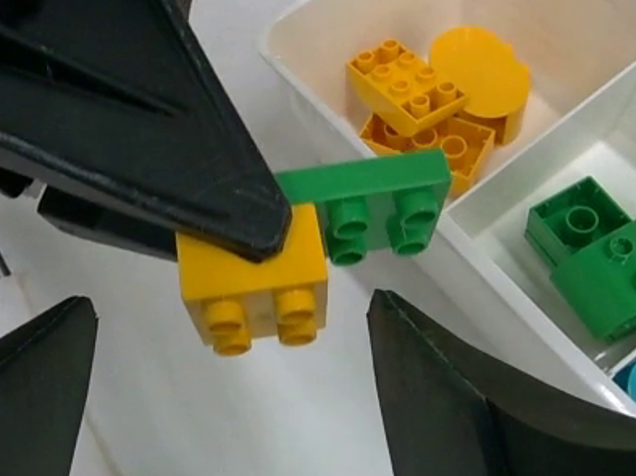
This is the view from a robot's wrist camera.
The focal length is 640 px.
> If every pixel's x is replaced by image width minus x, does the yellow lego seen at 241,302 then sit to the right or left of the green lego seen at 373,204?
Right.
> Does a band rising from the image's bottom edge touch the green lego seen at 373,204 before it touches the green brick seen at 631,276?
No.
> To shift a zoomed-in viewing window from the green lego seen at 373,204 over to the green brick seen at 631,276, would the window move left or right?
Right.
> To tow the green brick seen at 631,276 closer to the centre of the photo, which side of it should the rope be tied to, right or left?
Left.
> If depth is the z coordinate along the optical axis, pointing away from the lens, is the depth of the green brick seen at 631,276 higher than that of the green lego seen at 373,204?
Yes.
